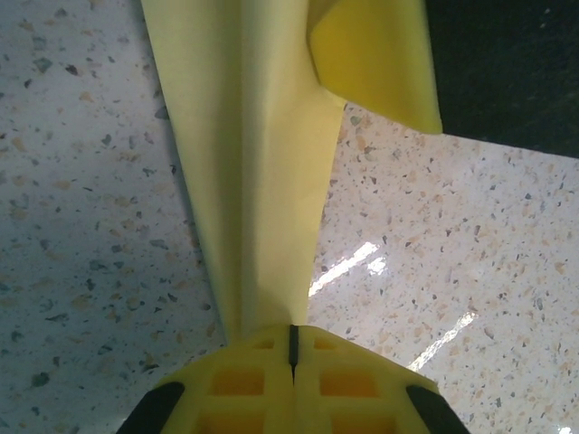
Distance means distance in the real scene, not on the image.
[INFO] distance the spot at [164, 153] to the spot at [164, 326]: 4.5 cm.
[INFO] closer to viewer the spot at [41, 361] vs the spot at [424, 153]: The spot at [41, 361].
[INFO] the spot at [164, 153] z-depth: 8.7 cm.
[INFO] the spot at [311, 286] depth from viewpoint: 10.5 cm.
